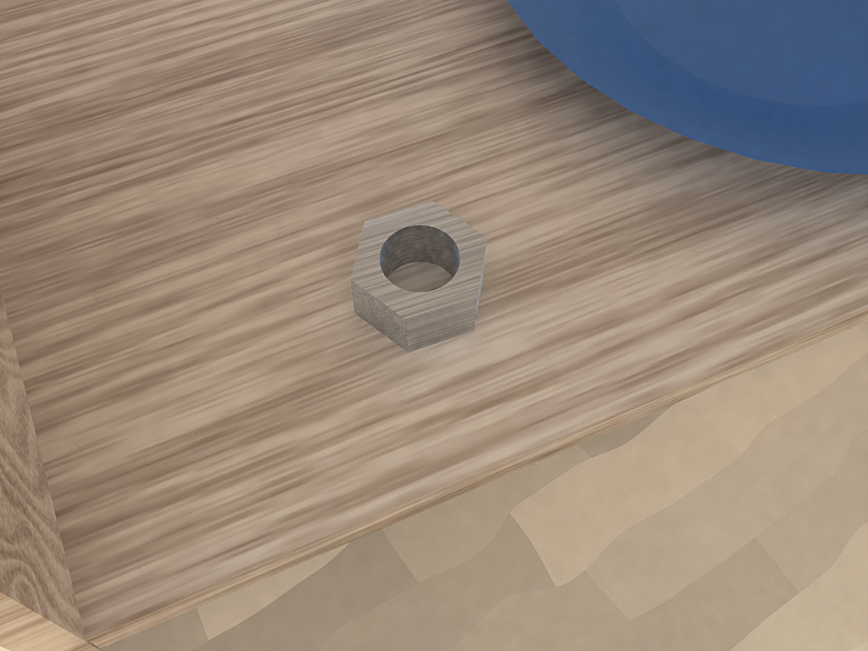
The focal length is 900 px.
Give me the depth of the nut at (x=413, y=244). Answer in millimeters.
240 mm

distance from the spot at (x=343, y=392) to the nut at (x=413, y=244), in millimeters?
44 mm

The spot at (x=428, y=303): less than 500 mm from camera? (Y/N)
Y

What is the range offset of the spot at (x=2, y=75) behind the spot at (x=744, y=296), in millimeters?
38 mm

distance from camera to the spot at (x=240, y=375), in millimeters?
230 mm

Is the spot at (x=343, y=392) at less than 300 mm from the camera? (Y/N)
Y

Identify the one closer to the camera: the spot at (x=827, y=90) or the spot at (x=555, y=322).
The spot at (x=555, y=322)

